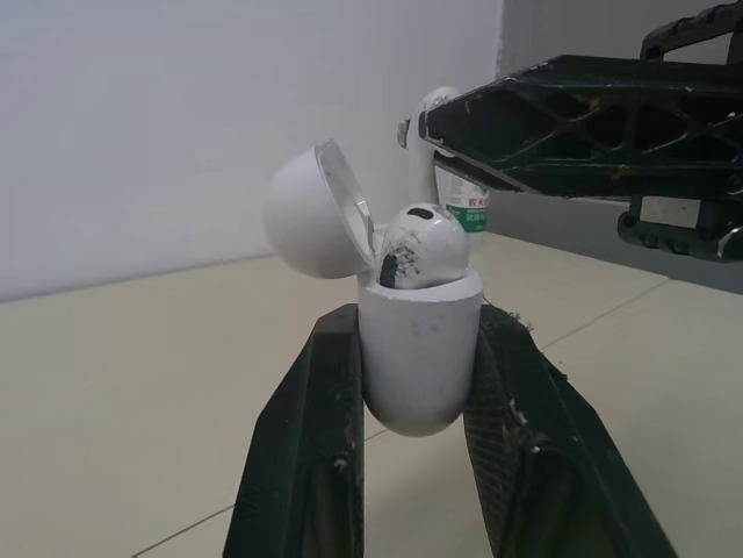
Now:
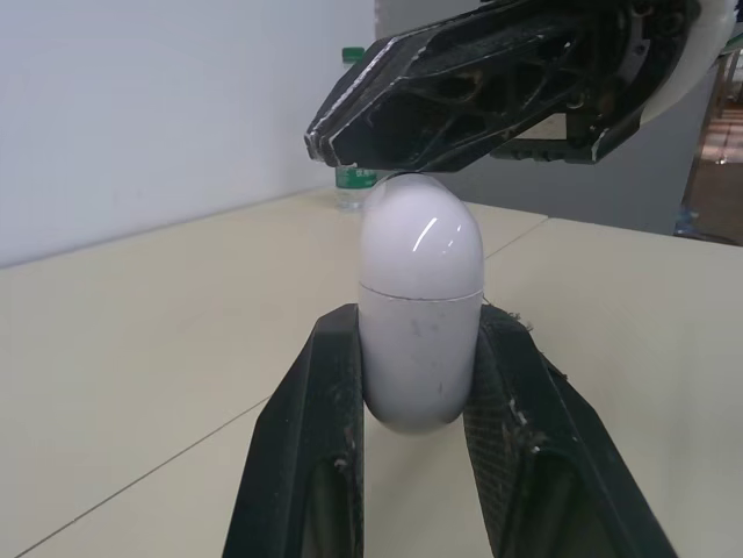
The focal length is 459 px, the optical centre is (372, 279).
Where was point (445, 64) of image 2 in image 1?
moved
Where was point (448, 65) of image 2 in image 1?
moved
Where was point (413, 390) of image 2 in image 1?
moved
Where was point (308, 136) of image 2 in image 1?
moved
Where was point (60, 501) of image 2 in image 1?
[189, 496]
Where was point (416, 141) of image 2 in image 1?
moved
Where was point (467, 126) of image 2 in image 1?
moved
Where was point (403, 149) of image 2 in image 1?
moved
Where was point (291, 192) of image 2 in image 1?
hidden
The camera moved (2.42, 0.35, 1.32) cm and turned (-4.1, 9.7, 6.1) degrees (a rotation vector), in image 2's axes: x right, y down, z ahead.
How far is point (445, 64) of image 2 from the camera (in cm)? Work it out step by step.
Same point in image 1: it moved, so can't triangulate
Estimated depth ~ 8.0 cm
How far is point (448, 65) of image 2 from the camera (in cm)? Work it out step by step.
Same point in image 1: it moved, so can't triangulate
Estimated depth ~ 7.9 cm
